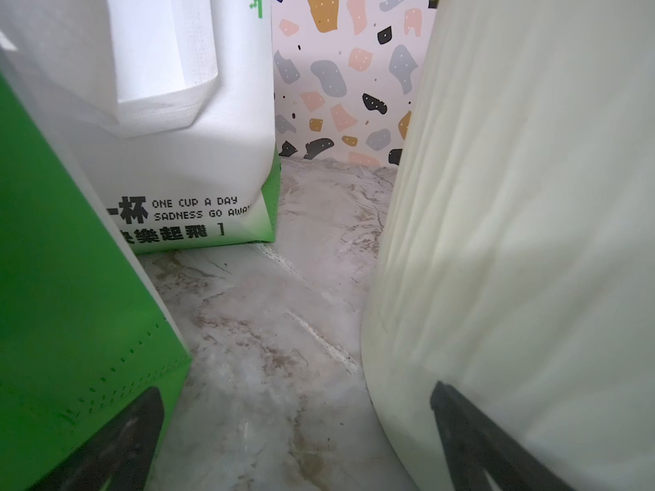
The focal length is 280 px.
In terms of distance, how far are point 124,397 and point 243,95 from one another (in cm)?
18.9

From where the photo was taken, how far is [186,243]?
0.237m

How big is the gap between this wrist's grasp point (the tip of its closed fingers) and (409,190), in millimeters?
87

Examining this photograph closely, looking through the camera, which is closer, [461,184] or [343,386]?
[461,184]

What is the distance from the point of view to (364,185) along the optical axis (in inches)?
15.37

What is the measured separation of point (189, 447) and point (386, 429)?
0.371 ft

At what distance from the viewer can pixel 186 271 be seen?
0.230m

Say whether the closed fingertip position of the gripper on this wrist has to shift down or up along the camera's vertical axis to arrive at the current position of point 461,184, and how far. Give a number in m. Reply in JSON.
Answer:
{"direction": "up", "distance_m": 0.068}

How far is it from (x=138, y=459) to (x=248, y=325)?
0.128 m

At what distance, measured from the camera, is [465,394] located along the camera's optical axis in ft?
0.342

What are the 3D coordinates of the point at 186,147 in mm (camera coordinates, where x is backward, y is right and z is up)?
(-195, -106, 69)

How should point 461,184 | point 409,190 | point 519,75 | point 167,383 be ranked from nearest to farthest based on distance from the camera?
point 519,75 → point 461,184 → point 409,190 → point 167,383

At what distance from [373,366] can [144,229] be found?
19.9cm

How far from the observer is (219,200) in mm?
220

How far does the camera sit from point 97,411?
0.371 feet

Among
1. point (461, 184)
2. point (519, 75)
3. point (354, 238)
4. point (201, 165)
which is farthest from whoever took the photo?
point (354, 238)

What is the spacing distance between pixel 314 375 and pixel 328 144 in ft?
1.202

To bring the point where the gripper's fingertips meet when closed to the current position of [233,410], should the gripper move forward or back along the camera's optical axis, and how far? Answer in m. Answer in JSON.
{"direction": "forward", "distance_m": 0.068}

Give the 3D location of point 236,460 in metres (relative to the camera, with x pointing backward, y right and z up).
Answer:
(-0.146, -0.050, -0.110)

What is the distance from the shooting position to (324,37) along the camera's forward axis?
37.8cm

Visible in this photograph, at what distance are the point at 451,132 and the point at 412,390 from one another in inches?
4.23

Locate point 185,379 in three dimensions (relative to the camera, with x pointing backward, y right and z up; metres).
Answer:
(-0.171, -0.093, -0.082)

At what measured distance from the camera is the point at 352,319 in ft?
0.740

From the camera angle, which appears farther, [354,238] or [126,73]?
[354,238]

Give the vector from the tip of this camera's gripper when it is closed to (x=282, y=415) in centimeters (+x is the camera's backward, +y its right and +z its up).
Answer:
(-7.1, -1.9, -4.7)

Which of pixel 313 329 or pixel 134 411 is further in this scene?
pixel 313 329

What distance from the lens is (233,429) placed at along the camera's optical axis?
0.157m
